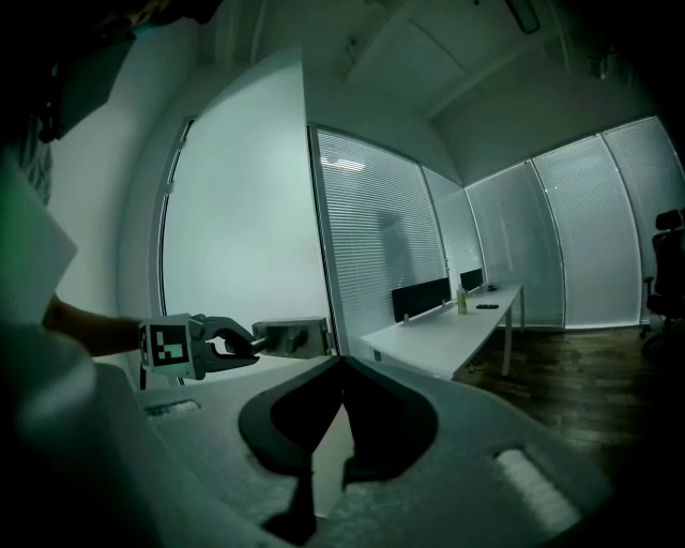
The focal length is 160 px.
### Distance from camera: which is greater, pixel (301, 200) or the handle near (291, 336)? Answer in a sentence.
Checking pixel (301, 200) against the handle near (291, 336), the farther from the camera turns out to be pixel (301, 200).

### Give an estimate of the distance between the handle near (291, 336) and pixel (245, 242). Answer in cm. Round it. Answer in a sentence.
Taking depth into account, the handle near (291, 336) and pixel (245, 242) are 66 cm apart.

### In terms of depth, which comes first from the camera: pixel (199, 237) or pixel (462, 328)? Answer in a sentence.
Comparing how far pixel (199, 237) and pixel (462, 328) are from the camera, the nearer is pixel (199, 237).

### Of the two, pixel (245, 242) and pixel (366, 320), which one is farther back? Answer in a sentence.
Looking at pixel (245, 242) and pixel (366, 320), the one further back is pixel (366, 320).

### How far would I have to move to get from pixel (199, 237) to pixel (366, 320) in a straight line? Answer in cm. Round it. Answer in a sentence.
distance from pixel (199, 237) to pixel (366, 320) is roughly 105 cm

